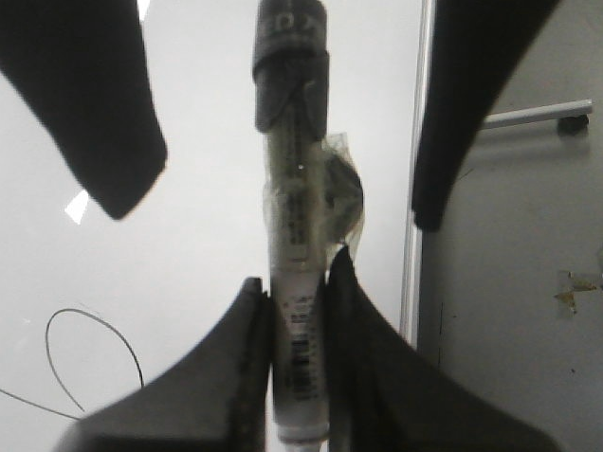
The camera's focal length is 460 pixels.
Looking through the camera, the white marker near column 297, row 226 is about 11.4 cm away.
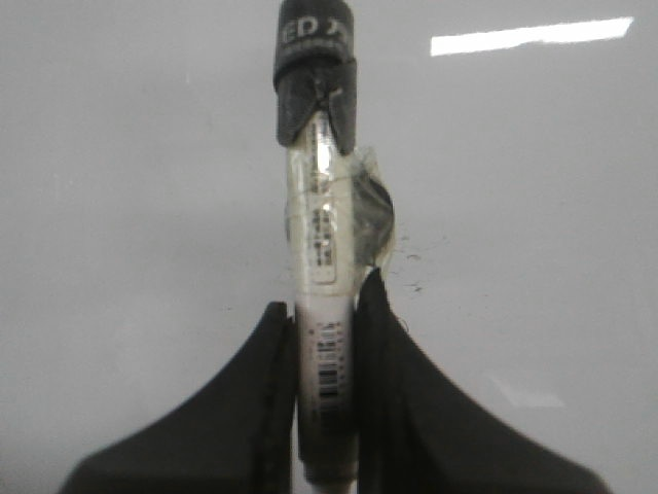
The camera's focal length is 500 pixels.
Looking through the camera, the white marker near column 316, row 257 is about 11.2 cm away.
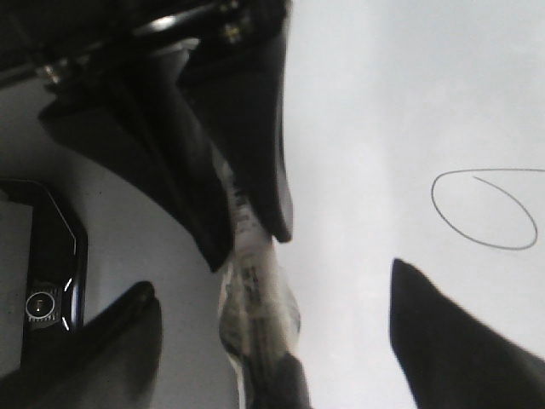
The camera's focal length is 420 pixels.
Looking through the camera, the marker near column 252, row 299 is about 13.2 cm away.
